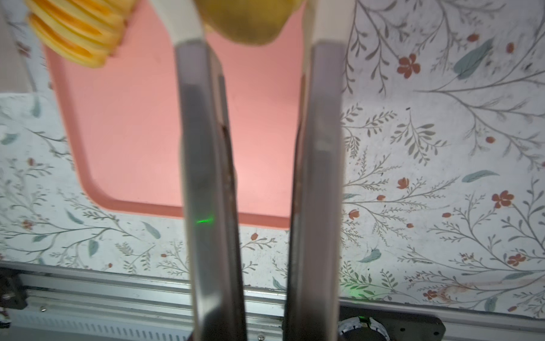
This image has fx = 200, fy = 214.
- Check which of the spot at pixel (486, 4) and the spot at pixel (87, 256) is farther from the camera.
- The spot at pixel (87, 256)
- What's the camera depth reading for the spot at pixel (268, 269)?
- 10.3 inches
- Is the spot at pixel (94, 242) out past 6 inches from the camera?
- Yep
